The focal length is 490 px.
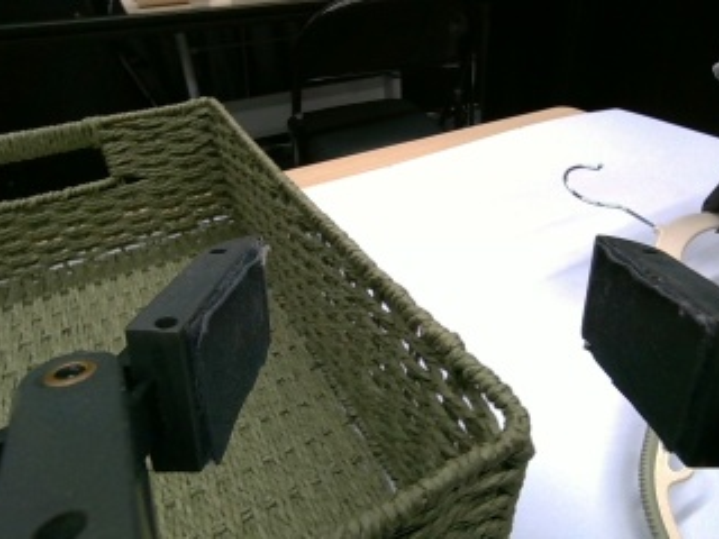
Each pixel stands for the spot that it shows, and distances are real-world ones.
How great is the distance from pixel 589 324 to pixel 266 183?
236 millimetres

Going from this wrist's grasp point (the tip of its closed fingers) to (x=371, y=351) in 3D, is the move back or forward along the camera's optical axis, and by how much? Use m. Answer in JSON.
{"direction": "forward", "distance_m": 0.114}

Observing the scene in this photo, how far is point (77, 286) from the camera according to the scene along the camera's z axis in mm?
403

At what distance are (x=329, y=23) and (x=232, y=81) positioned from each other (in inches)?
37.74

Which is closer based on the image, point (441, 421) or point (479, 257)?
point (441, 421)

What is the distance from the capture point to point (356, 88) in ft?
5.779

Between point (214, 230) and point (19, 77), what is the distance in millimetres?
1555

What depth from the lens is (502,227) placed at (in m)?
0.440

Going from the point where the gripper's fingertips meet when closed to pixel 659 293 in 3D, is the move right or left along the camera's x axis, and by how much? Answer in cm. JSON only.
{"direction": "right", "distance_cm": 3.9}

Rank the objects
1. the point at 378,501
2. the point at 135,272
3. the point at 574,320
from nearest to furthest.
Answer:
the point at 378,501
the point at 574,320
the point at 135,272

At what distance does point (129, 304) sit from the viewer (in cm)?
38.0

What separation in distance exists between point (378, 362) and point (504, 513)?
8.5cm

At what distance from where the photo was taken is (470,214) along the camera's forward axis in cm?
46.4

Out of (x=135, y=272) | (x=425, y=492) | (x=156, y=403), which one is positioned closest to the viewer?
(x=156, y=403)

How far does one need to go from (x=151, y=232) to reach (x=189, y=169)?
6.6 cm

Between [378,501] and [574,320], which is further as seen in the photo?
[574,320]

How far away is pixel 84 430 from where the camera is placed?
0.062 m

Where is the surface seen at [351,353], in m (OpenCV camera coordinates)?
(-0.003, 0.043, 0.250)

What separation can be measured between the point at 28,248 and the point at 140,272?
8.5 cm

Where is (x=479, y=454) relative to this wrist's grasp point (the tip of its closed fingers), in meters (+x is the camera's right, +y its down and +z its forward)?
(0.018, 0.052, 0.016)

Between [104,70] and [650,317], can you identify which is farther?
[104,70]

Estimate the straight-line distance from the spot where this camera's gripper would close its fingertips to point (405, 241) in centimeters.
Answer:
32.6

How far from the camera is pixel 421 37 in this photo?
116.7 cm

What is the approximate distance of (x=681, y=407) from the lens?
75 mm

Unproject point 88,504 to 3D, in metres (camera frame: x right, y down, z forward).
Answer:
(-0.027, 0.024, 0.051)

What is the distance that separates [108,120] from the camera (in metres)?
0.385

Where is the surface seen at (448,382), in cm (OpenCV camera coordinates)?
(3.0, 3.8, 16.1)
